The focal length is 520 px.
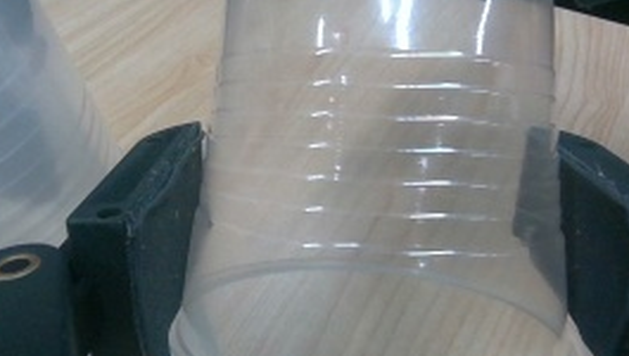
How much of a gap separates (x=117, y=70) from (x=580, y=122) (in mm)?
282

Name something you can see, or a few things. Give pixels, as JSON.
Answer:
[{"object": "clear plastic cup", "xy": [388, 157]}]

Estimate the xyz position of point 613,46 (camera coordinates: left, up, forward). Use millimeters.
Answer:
(-200, 88, 338)

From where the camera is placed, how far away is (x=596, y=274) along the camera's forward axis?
0.257 ft

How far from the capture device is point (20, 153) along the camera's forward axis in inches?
3.34

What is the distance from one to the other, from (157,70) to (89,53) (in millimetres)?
55

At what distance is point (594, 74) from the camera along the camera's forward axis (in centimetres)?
31.8

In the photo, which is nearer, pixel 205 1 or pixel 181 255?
pixel 181 255

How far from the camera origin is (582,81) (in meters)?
0.313

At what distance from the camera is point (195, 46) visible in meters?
0.345

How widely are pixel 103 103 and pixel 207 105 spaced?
63 mm

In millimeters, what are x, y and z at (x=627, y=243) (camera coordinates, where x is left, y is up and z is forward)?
(-42, -9, 70)

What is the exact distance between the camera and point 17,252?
7.8cm

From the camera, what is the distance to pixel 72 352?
0.180 feet

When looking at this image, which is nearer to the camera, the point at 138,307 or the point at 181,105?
the point at 138,307

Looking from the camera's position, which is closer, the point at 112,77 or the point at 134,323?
the point at 134,323

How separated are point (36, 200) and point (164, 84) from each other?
0.783 feet

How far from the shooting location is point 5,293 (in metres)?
0.063
